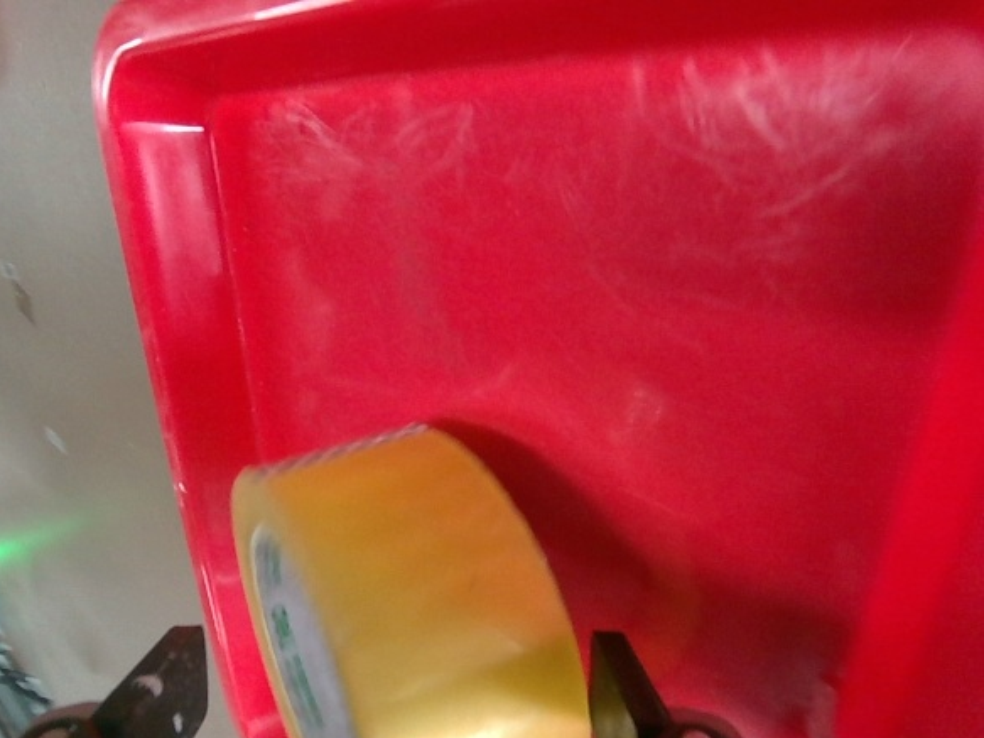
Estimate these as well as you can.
Query: How much should the hand move in the plane normal to the approach direction to point right at the tape at [429, 625], in m? Reply in plain English.
Result: Lining up the fingers on the tape at [429, 625] means moving them 0.007 m to the right and 0.019 m up.
